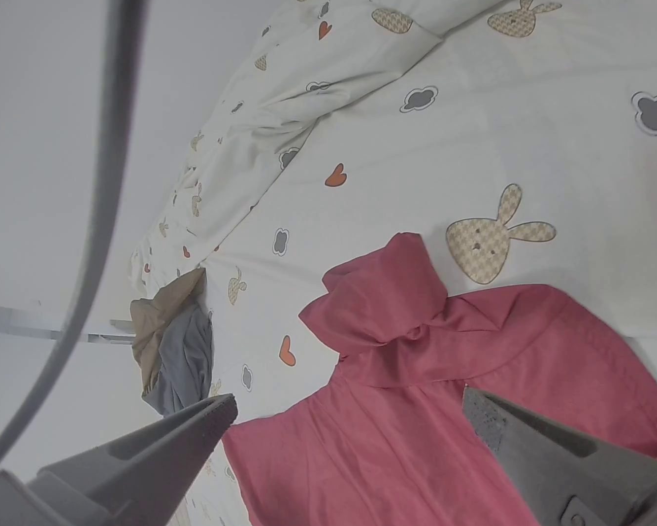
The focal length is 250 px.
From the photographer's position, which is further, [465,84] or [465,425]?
[465,84]

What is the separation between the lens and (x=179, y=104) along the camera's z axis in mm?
722

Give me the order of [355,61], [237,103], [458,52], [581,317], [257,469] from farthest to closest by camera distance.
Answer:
1. [237,103]
2. [257,469]
3. [355,61]
4. [458,52]
5. [581,317]

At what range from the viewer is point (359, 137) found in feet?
1.012

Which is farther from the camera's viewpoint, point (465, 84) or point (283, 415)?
point (283, 415)

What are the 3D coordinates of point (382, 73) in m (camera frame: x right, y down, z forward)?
(0.064, -0.238, 0.273)

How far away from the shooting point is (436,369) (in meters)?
0.185

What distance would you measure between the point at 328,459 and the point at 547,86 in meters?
0.447

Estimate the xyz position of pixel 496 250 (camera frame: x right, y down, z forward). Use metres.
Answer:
(0.131, -0.010, 0.176)

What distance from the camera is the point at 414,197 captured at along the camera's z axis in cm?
23.9

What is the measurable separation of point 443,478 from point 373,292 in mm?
171

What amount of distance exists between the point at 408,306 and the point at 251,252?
37.0cm

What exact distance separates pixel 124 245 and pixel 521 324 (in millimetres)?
1631

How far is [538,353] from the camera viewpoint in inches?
5.16

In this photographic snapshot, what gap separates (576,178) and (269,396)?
458 mm

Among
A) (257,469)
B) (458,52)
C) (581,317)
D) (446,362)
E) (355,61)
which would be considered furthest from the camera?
(257,469)

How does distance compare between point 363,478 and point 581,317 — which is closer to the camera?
point 581,317

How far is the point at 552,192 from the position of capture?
0.483 feet

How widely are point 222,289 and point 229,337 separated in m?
0.117

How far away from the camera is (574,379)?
11.0 cm

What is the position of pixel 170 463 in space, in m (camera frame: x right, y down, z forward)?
(-0.043, 0.053, 0.051)

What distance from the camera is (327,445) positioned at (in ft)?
0.842

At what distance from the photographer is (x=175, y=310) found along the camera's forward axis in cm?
60.6
